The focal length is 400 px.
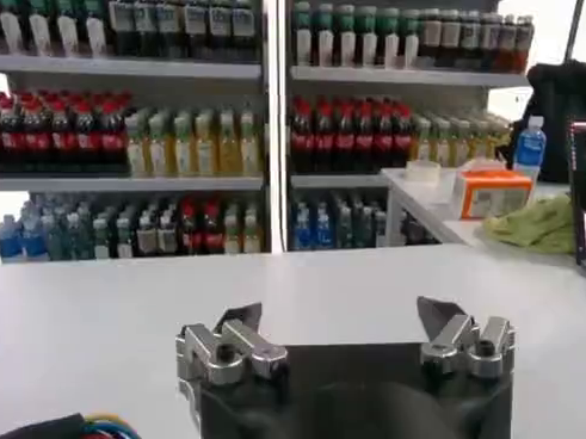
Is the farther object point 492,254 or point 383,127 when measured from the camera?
point 383,127

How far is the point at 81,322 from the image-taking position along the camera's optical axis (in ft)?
1.597

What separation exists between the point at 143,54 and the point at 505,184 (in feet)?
3.684

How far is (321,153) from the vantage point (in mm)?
1387

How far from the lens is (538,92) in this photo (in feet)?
3.667

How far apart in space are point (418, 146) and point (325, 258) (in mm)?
909

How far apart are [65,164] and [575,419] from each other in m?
1.460

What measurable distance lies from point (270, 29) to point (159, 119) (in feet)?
1.561

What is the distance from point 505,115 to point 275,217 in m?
1.157

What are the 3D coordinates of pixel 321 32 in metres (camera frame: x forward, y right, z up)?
(1.274, 0.095, 0.600)

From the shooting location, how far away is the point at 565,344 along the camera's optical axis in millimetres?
427

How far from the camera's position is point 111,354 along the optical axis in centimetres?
43.2

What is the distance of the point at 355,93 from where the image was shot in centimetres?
160.9

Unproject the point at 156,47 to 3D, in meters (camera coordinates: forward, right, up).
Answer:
(1.284, -0.420, 0.537)

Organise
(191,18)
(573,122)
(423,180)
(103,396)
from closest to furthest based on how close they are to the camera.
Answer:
(103,396) < (573,122) < (423,180) < (191,18)

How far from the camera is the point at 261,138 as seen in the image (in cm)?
134.6

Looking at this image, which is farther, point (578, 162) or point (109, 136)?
point (109, 136)

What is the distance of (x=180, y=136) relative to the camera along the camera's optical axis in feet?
4.386

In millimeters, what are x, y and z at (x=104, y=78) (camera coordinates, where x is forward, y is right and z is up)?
(1546, -695, 525)

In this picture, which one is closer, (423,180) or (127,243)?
(423,180)

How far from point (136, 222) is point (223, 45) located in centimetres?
67.0

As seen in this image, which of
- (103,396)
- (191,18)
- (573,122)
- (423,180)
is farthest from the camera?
(191,18)

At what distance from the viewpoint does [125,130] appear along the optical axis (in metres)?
1.327
